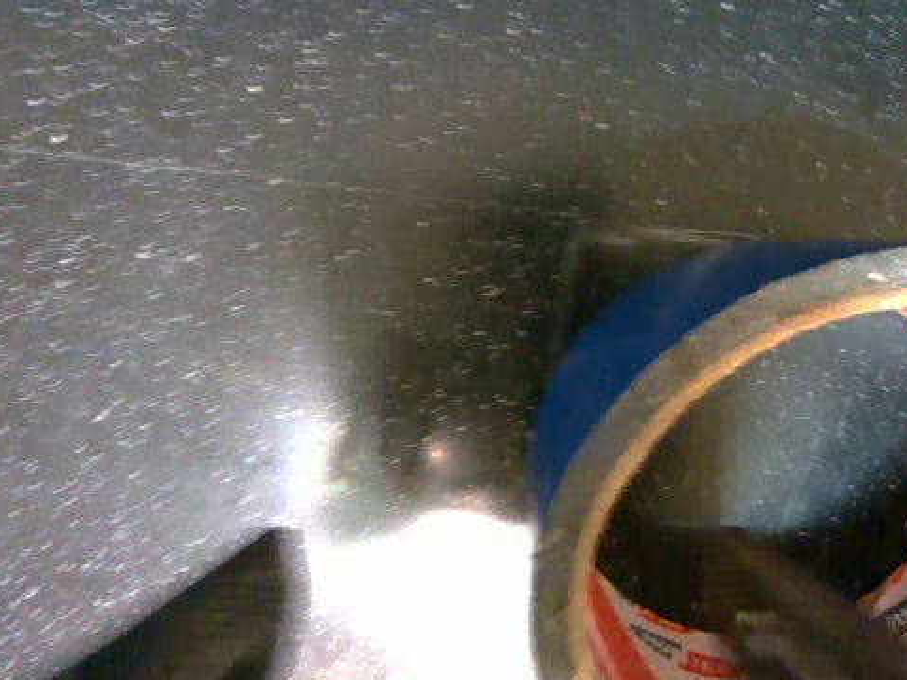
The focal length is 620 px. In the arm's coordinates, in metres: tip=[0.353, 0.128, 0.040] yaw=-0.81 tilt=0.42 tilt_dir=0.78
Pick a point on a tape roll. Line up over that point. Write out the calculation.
Tape roll: pixel (889, 281)
Going straight down, the gripper lands at: (528, 427)
Gap right in the picture ~ 0.052 m
Gap up in the picture ~ 0.039 m
Picture right, in the arm's axes = (cos(yaw), sin(yaw)) = (cos(-0.81), sin(-0.81)) = (0.689, -0.724)
Picture up, in the arm's axes = (-sin(yaw), cos(yaw)) = (0.724, 0.689)
Move = gap right * picture right + gap up * picture up = 0.052 * (0.689, -0.724) + 0.039 * (0.724, 0.689) = (0.064, -0.011) m
Target = tip + move = (0.353, 0.128) + (0.064, -0.011) = (0.417, 0.117) m
Length of the move = sqrt(0.064**2 + (-0.011)**2) = 0.065 m
Lined up before the move (within 0.02 m)? 0.065 >= 0.02, so no
